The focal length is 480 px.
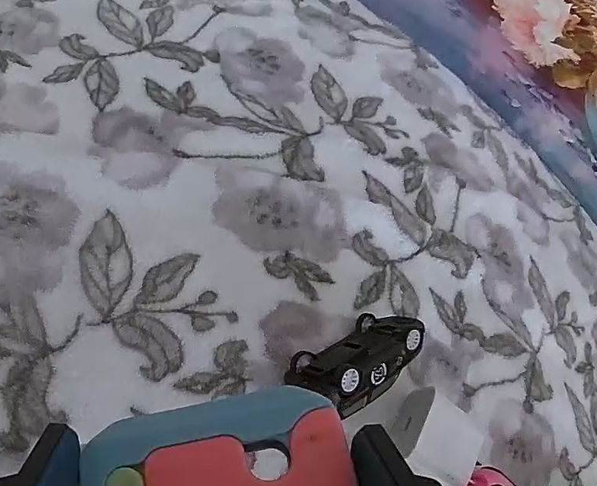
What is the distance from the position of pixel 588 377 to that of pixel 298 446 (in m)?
0.314

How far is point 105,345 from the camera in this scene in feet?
0.600

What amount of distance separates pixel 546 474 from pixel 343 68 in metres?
0.308

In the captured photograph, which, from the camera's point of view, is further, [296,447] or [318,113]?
[318,113]

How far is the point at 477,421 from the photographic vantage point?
24.7 centimetres

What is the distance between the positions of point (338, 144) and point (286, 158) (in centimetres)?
4.2

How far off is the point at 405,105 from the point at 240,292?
20.5cm

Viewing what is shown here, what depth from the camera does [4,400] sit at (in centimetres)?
15.4

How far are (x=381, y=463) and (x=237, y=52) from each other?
0.270 m

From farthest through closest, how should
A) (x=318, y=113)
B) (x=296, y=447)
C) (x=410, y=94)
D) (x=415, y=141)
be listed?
(x=410, y=94) > (x=415, y=141) > (x=318, y=113) > (x=296, y=447)

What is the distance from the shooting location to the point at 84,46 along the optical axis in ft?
0.814

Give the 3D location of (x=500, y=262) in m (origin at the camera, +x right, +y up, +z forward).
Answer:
(0.141, -0.010, 0.310)

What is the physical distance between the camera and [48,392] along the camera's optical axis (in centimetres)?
16.4

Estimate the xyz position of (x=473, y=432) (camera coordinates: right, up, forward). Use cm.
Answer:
(9.1, -9.0, 21.5)

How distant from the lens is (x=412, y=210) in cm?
29.3

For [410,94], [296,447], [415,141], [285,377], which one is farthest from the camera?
[410,94]

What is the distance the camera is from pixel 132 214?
0.214m

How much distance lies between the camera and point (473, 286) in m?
0.288

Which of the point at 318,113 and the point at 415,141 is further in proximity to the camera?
the point at 415,141

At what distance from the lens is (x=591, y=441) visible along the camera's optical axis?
289 mm

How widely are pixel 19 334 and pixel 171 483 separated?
0.370ft

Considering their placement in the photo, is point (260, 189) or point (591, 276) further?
point (591, 276)

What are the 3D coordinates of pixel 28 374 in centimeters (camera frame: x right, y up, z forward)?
(-10.8, -5.1, 16.3)
